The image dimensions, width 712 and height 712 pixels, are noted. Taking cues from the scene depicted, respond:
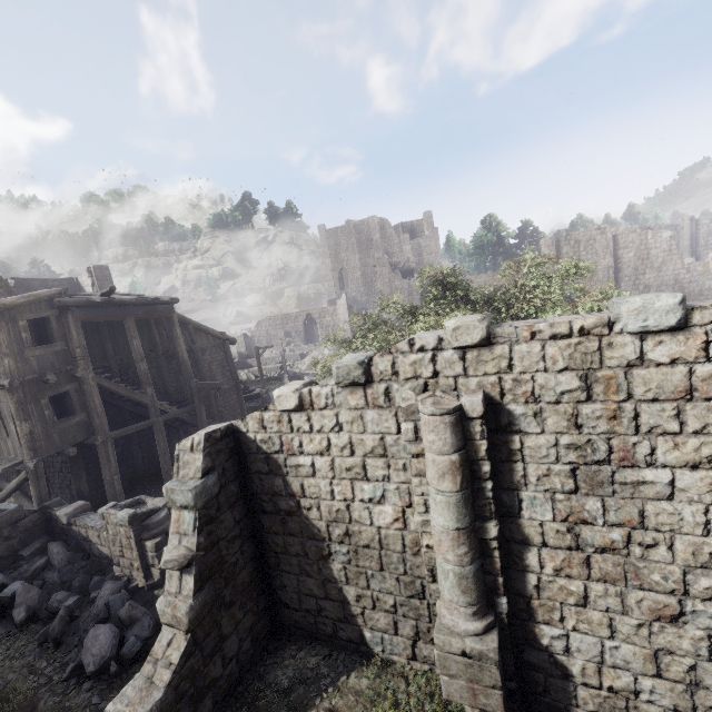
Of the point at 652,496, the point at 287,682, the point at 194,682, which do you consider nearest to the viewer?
the point at 652,496

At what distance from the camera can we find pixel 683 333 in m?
4.51

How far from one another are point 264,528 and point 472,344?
620 cm

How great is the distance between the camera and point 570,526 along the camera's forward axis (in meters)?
5.46

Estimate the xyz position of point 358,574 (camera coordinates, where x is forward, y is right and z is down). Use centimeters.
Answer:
(725, 6, 445)

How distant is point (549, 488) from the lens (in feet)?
18.0

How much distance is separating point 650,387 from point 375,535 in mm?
5164

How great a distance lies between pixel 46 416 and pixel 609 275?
1796 inches

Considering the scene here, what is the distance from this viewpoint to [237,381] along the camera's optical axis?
23.7m

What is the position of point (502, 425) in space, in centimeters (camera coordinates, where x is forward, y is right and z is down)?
(560, 230, 109)

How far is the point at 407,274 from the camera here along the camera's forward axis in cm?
5900

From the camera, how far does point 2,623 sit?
9.55m

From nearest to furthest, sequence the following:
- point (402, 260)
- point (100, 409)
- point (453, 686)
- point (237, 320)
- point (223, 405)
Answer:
point (453, 686), point (100, 409), point (223, 405), point (402, 260), point (237, 320)

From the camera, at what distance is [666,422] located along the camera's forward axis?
15.6ft

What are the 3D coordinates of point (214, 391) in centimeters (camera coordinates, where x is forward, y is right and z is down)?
(2212, -882, 218)

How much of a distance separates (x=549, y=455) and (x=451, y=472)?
150 centimetres

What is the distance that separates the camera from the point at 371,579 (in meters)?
7.14

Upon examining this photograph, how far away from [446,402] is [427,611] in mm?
4329

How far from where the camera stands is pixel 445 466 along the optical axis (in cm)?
545

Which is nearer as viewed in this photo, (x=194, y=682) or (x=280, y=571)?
(x=194, y=682)

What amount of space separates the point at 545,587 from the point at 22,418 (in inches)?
626

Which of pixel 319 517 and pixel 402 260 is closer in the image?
pixel 319 517

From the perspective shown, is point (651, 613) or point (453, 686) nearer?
point (651, 613)
